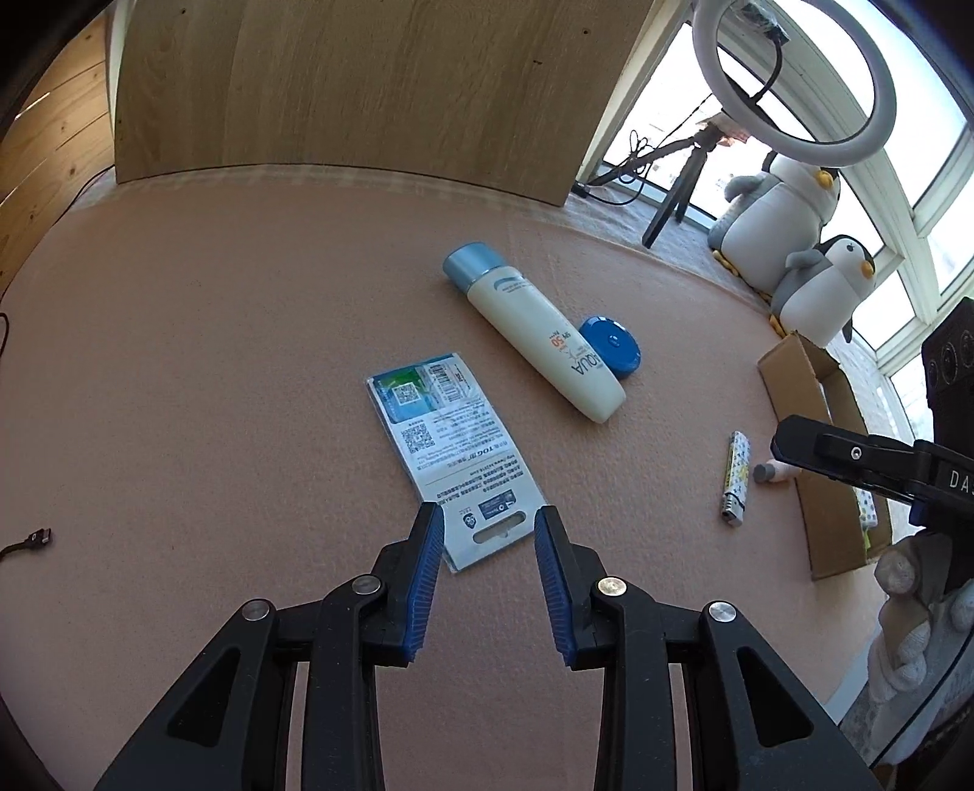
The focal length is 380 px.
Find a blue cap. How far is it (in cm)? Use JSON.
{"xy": [607, 336], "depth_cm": 25.2}
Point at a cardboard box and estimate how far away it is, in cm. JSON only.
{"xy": [803, 377], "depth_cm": 27.8}
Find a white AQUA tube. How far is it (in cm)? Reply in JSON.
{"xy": [518, 311], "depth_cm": 21.5}
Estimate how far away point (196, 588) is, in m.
0.116
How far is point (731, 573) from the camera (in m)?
0.204
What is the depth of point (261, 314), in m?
0.191
